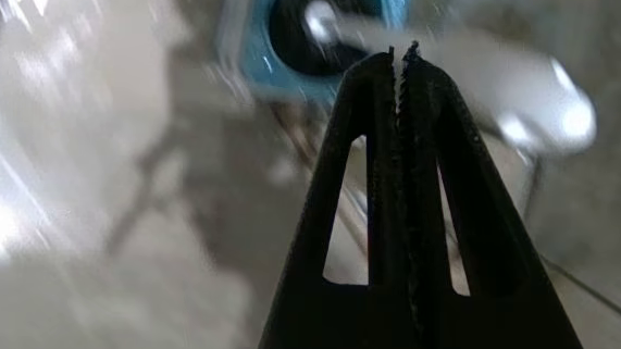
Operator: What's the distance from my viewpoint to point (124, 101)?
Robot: Roughly 582 mm.
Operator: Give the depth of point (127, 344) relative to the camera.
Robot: Roughly 639 mm.
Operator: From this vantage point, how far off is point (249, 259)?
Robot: Roughly 652 mm.
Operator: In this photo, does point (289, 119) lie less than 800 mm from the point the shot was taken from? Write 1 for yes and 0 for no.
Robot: 1
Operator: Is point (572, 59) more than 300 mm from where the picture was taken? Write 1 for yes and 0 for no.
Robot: 1
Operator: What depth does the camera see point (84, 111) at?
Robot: Roughly 574 mm.
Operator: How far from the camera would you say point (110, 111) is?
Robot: Roughly 581 mm.
